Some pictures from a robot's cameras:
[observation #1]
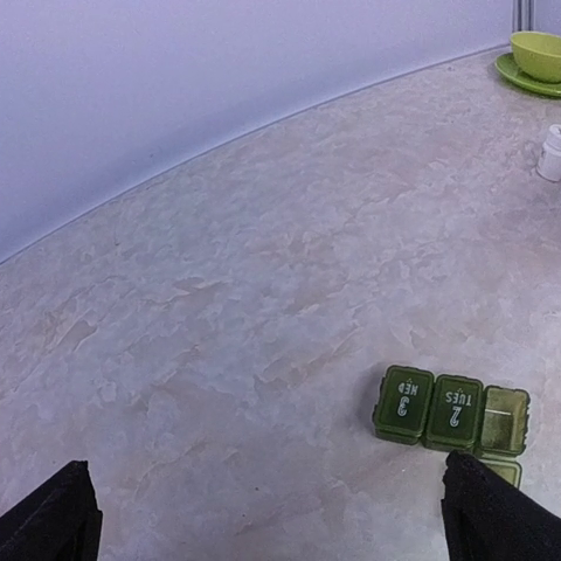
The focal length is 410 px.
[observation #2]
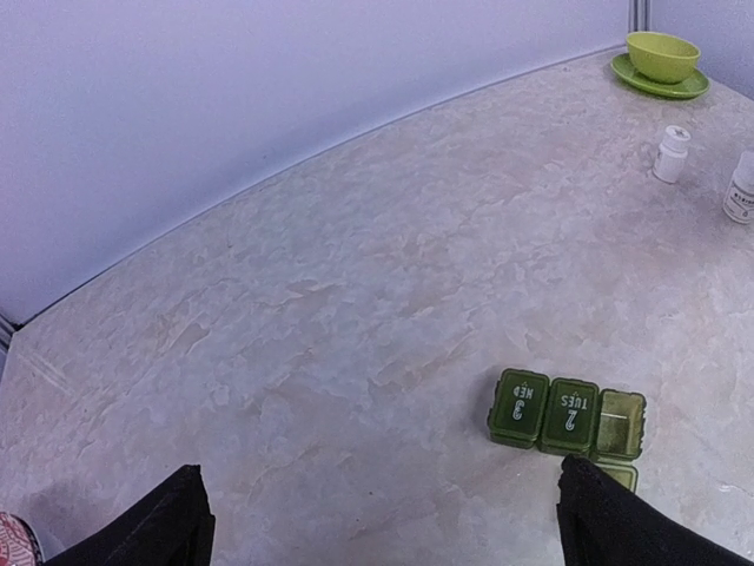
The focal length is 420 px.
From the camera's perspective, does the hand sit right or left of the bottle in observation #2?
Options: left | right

left

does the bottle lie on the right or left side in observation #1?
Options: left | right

right

